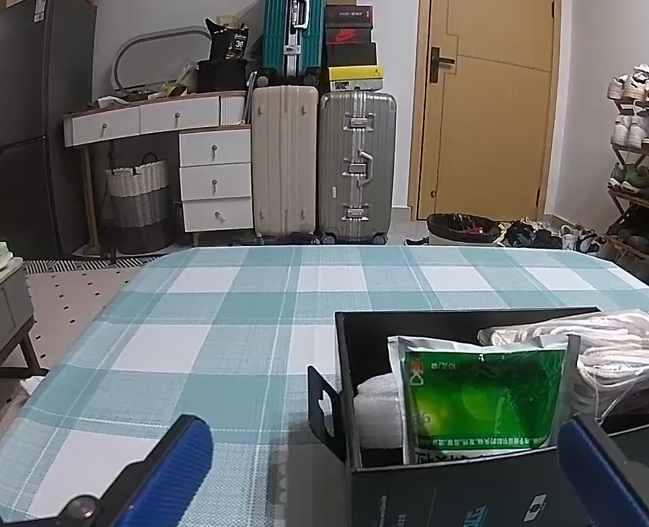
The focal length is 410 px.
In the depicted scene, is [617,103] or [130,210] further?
[130,210]

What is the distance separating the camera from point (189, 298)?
0.42 meters

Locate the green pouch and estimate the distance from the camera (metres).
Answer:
[483,399], 0.146 metres

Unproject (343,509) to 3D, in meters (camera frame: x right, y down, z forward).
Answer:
(0.006, 0.124, 0.183)

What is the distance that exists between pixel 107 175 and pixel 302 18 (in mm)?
1187

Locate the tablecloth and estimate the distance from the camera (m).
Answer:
[228,335], 0.353 m

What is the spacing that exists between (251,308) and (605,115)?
228.3 centimetres

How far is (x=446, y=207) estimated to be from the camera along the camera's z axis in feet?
7.97

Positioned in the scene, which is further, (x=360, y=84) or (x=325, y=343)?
(x=360, y=84)

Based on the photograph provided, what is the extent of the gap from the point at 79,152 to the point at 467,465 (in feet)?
7.90

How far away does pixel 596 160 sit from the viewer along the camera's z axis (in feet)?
6.28

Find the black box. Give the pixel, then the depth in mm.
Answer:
(477,513), 134 mm

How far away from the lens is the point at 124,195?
182.3 centimetres

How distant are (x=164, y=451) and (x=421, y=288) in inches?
15.34

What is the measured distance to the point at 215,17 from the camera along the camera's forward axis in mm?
1834

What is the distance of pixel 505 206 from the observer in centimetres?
243.1

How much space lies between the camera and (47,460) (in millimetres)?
199

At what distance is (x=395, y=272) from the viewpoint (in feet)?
1.61

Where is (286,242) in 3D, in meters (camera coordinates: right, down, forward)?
(-0.181, -0.098, 1.972)

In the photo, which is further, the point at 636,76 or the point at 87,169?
the point at 87,169
